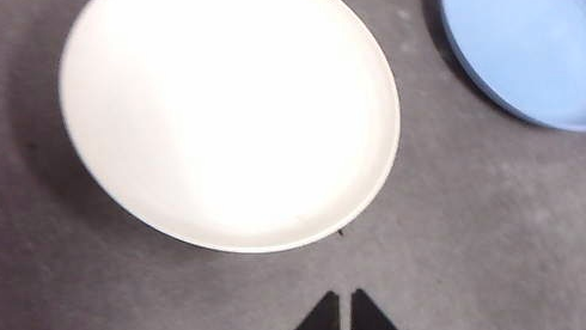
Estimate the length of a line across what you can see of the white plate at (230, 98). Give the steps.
Real size ~ 20.1 cm
Edge pixels: (64, 54), (396, 149)
Apparent size = sqrt((396 - 64)**2 + (149 - 54)**2) = 345 px
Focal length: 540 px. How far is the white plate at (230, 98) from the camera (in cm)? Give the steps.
Distance from the camera = focal length * real size / apparent size = 540 * 20.1 / 345 = 31.5 cm
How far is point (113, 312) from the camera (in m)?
0.28
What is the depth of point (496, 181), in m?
0.41
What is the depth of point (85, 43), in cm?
30.5
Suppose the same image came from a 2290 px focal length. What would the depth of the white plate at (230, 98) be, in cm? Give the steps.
Distance from the camera = focal length * real size / apparent size = 2290 * 20.1 / 345 = 133.4 cm
